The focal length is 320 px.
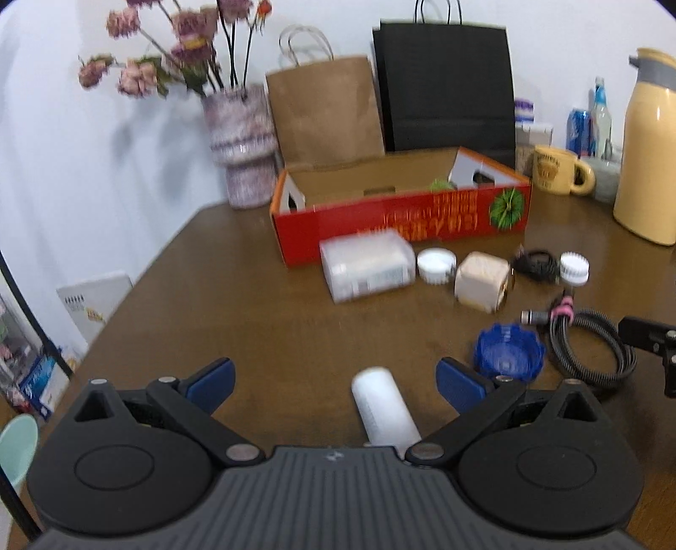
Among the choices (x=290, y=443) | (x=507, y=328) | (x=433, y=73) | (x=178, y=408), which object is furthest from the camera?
(x=433, y=73)

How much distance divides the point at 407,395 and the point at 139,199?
2.621 feet

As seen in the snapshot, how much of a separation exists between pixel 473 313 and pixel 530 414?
0.19m

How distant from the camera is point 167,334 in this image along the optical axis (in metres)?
0.30

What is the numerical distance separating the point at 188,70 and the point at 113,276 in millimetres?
674

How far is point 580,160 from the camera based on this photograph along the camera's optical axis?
0.43 meters

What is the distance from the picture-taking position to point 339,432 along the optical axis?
0.620 feet

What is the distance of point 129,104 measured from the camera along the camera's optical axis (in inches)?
21.60

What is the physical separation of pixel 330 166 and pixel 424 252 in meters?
0.28

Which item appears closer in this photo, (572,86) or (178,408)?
(178,408)

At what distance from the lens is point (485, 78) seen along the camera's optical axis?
449 millimetres

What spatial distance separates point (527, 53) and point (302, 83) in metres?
0.54

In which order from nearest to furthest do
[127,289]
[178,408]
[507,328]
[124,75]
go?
1. [178,408]
2. [507,328]
3. [124,75]
4. [127,289]

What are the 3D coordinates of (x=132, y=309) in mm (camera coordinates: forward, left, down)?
(350, 268, 36)

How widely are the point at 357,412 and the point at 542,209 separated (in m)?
0.45

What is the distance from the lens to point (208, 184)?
0.68 meters

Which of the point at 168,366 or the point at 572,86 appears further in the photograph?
the point at 572,86

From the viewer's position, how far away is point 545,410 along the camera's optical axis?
0.07 m

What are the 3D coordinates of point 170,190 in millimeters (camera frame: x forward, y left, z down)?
(682, 411, -229)

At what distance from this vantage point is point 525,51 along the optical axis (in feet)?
1.59

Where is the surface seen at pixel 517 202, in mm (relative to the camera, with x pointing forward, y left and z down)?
(348, -231, -102)

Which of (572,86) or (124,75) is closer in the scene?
(124,75)

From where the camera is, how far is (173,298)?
357 mm
